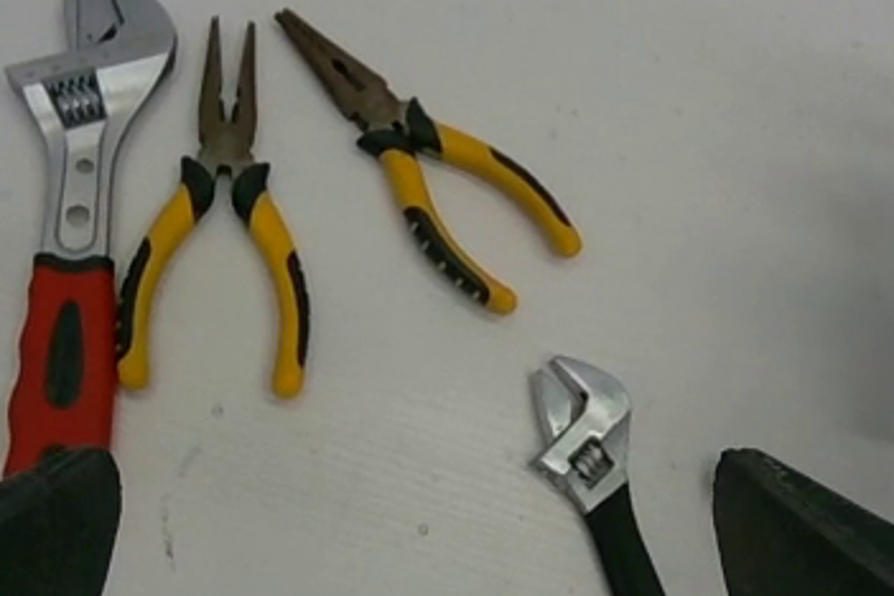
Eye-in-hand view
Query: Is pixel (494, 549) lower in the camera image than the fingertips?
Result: yes
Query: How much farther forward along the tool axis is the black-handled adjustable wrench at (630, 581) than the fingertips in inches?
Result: 4.0
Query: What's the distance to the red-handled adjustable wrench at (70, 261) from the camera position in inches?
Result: 14.6
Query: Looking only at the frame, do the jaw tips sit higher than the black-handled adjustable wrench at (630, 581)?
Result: yes
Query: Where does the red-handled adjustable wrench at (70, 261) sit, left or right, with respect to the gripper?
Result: left
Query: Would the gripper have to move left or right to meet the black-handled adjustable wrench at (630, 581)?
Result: right
